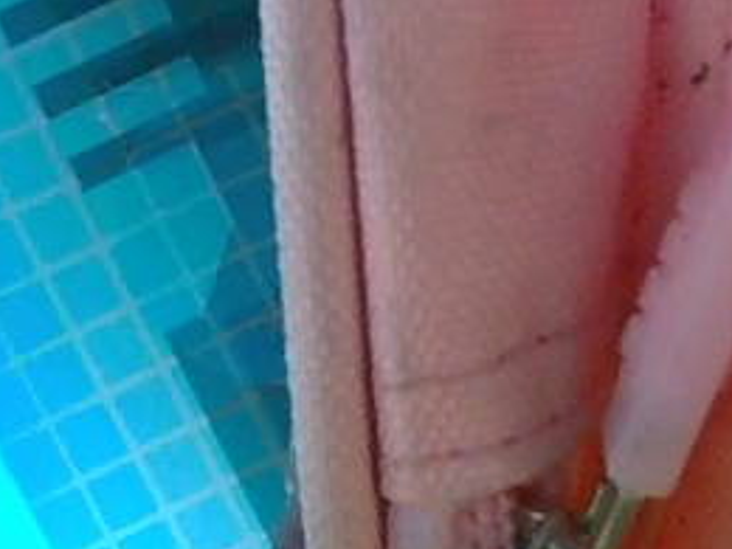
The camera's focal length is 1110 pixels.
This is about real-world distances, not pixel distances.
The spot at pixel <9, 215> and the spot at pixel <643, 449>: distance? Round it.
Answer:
Roughly 0.57 m.
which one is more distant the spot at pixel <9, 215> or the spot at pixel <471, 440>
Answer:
That would be the spot at pixel <9, 215>.
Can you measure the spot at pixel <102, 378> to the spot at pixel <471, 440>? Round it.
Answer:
approx 0.57 m
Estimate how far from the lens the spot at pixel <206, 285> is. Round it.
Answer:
Somewhere near 0.62 m.
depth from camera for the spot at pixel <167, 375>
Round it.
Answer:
It's 0.62 m away.
